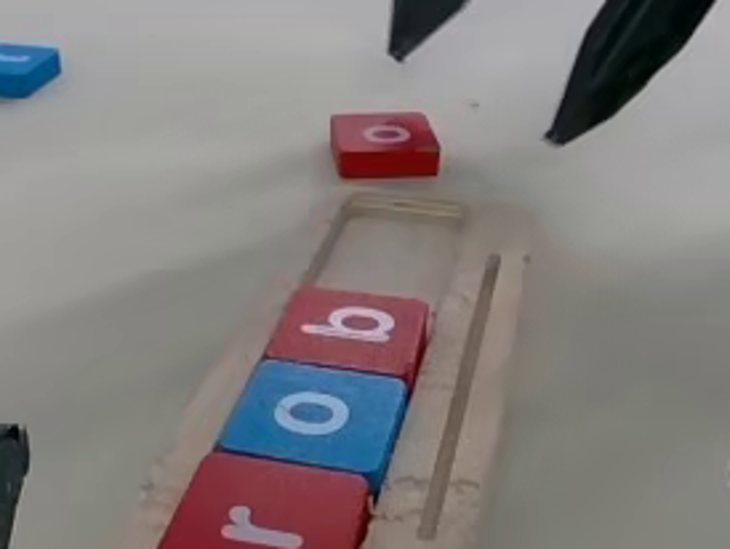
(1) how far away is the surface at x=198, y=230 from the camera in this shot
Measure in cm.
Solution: 33.6 centimeters
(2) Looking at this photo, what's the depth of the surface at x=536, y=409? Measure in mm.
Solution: 259 millimeters
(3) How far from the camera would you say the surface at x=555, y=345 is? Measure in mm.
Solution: 284 millimeters
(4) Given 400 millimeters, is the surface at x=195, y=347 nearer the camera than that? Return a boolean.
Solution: true
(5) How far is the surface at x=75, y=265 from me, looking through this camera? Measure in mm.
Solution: 312 millimeters
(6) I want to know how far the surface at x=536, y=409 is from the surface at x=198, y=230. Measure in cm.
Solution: 13.1 centimeters
